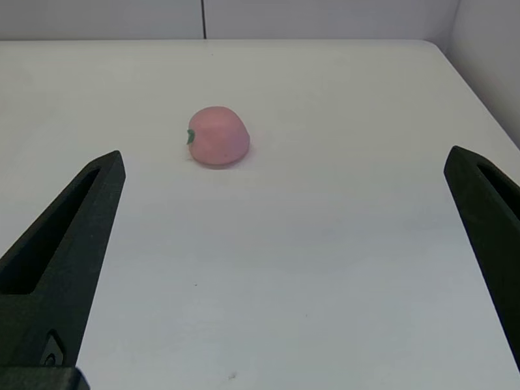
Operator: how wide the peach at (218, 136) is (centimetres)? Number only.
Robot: 6.3
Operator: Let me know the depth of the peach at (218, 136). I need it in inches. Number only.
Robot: 16.8
